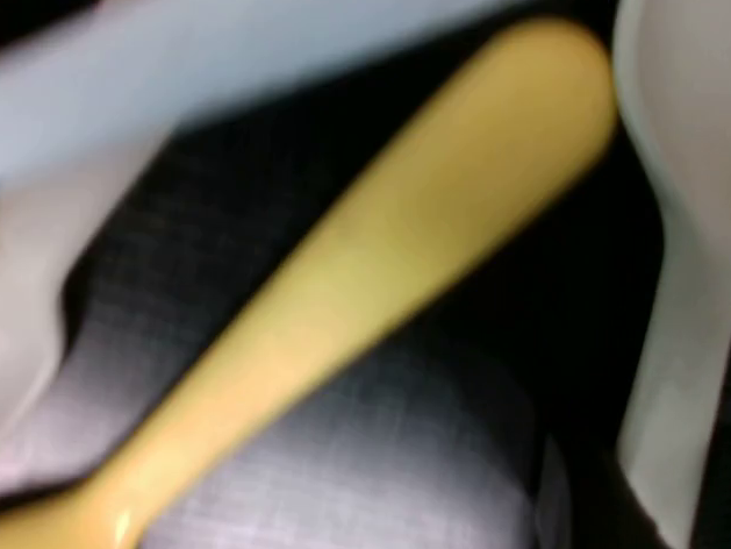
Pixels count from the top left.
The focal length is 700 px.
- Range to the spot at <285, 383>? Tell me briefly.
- Around 115 millimeters.
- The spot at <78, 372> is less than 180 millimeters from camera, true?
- Yes
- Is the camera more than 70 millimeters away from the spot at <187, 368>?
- Yes
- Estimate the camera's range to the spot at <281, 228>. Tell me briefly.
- Roughly 113 millimeters.
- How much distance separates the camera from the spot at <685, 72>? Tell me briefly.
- Roughly 122 millimeters from the viewpoint.
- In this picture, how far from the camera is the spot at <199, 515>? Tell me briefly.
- Approximately 124 millimeters.
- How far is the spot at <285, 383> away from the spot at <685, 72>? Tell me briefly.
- About 86 millimeters.
